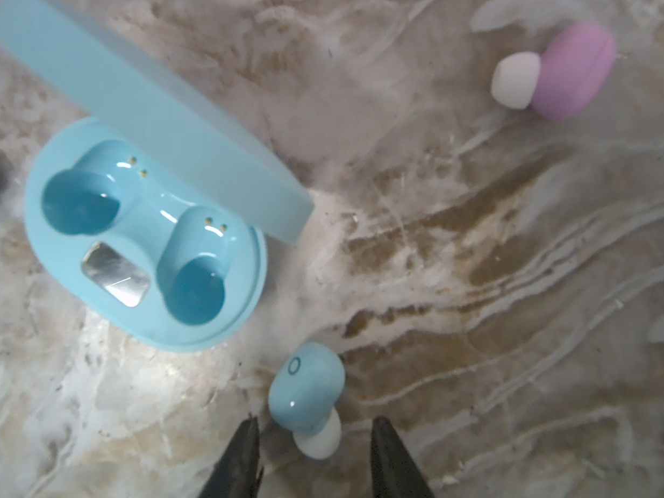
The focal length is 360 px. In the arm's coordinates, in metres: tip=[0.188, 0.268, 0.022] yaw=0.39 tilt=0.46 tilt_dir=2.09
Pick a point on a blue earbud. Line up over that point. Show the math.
Blue earbud: at (306, 389)
Where the gripper would land: (310, 439)
Gap right in the picture ≈ -0.001 m
Gap up in the picture ≈ 0.014 m
Picture right, in the arm's axes = (cos(yaw), sin(yaw)) = (cos(0.39), sin(0.39)) = (0.925, 0.380)
Picture up, in the arm's axes = (-sin(yaw), cos(yaw)) = (-0.380, 0.925)
Move = gap right × picture right + gap up × picture up = -0.001 × (0.925, 0.380) + 0.014 × (-0.380, 0.925) = (-0.006, 0.013) m
Target = tip + move = (0.188, 0.268) + (-0.006, 0.013) = (0.182, 0.281) m
Distance to move = √((-0.006)² + 0.013²) = 0.014 m
Lined up before the move (within 0.02 m)? 0.014 < 0.02, so yes
